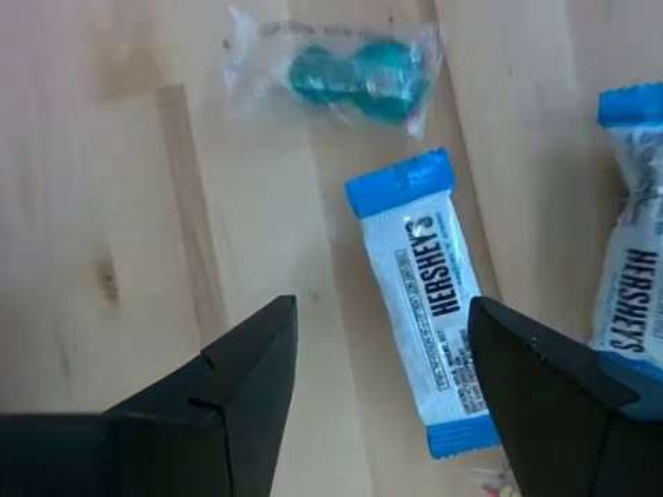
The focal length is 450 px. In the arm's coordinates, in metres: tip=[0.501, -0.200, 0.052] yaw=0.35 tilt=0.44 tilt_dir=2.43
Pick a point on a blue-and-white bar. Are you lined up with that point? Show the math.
Blue-and-white bar: at (423, 300)
Spot straight below the gripper: (409, 306)
Error right in the image ≈ 0.004 m
Error up in the image ≈ 0.002 m
Image right, in the arm's axes = (cos(yaw), sin(yaw)) = (cos(0.35), sin(0.35)) = (0.939, 0.343)
Image up, in the arm's axes = (-sin(yaw), cos(yaw)) = (-0.343, 0.939)
Move = error right × image right + error up × image up = 0.004 × (0.939, 0.343) + 0.002 × (-0.343, 0.939) = (0.003, 0.003) m
Target = tip + move = (0.501, -0.200) + (0.003, 0.003) = (0.504, -0.197) m
Length of the move = √(0.003² + 0.003²) = 0.004 m
Lined up (within 0.02 m)? 0.004 < 0.02, so yes
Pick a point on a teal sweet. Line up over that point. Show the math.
Teal sweet: at (354, 79)
Spot straight below the gripper: (409, 306)
Error right in the image ≈ -0.018 m
Error up in the image ≈ 0.073 m
Image right, in the arm's axes = (cos(yaw), sin(yaw)) = (cos(0.35), sin(0.35)) = (0.939, 0.343)
Image up, in the arm's axes = (-sin(yaw), cos(yaw)) = (-0.343, 0.939)
Move = error right × image right + error up × image up = -0.018 × (0.939, 0.343) + 0.073 × (-0.343, 0.939) = (-0.042, 0.062) m
Target = tip + move = (0.501, -0.200) + (-0.042, 0.062) = (0.459, -0.138) m
Length of the move = √((-0.042)² + 0.062²) = 0.075 m
Lined up already (within 0.02 m)? 0.075 ≥ 0.02, so no
